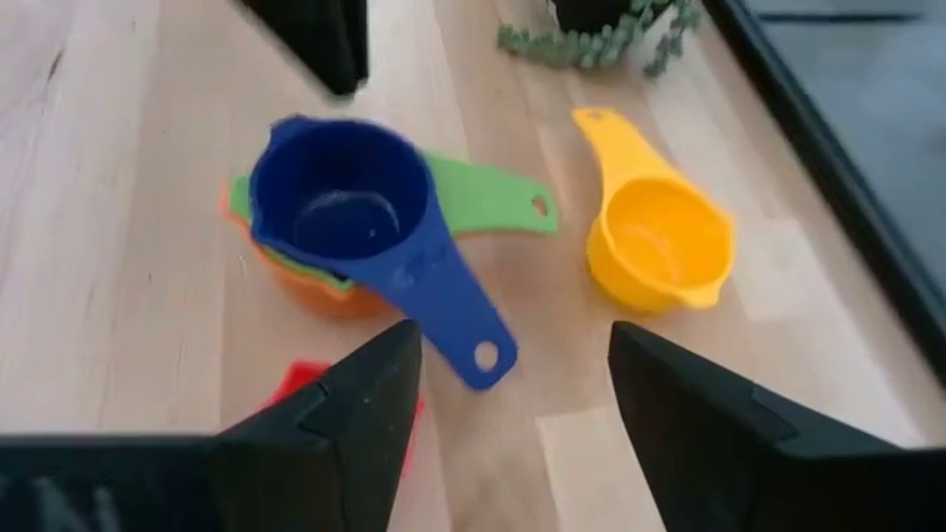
Is the blue measuring cup at (343, 194) right of the gripper or left of it? Tell me briefly.
Answer: Left, that's it.
Is the yellow cup at (661, 244) right of the gripper or left of it? Tell me briefly.
Answer: Right, that's it.
380 mm forward along the gripper axis — would that still leave it short of the yellow cup at (661, 244)?
Answer: no
